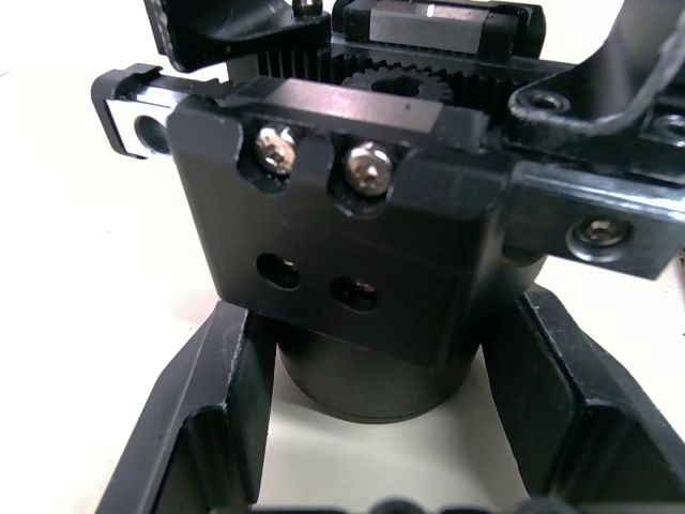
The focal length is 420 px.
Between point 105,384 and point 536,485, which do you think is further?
point 105,384

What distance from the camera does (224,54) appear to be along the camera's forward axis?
0.210ft

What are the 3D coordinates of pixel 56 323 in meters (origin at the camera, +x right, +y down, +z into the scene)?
(-0.072, 0.018, 0.104)

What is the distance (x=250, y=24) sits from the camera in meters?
0.07

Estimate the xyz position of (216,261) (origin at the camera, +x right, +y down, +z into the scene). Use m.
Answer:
(-0.018, 0.001, 0.060)

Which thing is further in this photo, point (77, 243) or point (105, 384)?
point (77, 243)

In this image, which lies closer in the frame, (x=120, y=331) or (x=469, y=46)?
(x=469, y=46)

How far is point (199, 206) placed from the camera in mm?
57

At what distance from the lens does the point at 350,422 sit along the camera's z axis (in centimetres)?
8.8

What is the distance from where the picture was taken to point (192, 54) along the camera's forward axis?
0.06m

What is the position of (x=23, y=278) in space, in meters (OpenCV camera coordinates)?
(-0.088, 0.007, 0.114)

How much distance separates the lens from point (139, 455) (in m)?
0.05

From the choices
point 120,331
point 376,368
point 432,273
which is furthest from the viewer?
point 120,331

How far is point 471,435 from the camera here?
0.09m

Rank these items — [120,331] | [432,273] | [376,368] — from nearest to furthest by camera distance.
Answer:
[432,273] → [376,368] → [120,331]

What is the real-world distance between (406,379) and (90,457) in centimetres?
6.5

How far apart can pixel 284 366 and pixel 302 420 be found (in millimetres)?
12

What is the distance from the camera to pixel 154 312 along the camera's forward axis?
0.348 feet

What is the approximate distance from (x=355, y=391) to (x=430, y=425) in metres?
0.02

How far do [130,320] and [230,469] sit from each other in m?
0.06

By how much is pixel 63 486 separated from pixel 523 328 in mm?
89

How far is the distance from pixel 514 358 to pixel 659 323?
0.06m

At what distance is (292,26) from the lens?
6.5cm
